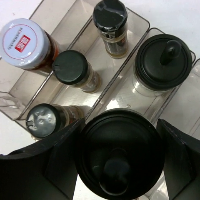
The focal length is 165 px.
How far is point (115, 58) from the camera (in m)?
0.291
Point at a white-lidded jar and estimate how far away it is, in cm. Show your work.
Pixel: (23, 39)
Edges: (18, 67), (37, 24)
Apparent size = sqrt((37 - 18)^2 + (67 - 24)^2) = 47 px
Actual size: about 5.7 cm
Depth = focal length * actual size / apparent size = 165 * 5.7 / 47 = 20.0 cm
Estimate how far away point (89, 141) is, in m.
0.108
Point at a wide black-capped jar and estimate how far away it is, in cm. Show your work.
Pixel: (163, 62)
Edges: (135, 63), (191, 67)
Apparent size = sqrt((191 - 135)^2 + (67 - 63)^2) = 56 px
Actual size: about 6.0 cm
Depth = focal length * actual size / apparent size = 165 * 6.0 / 56 = 17.7 cm
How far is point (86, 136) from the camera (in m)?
0.110
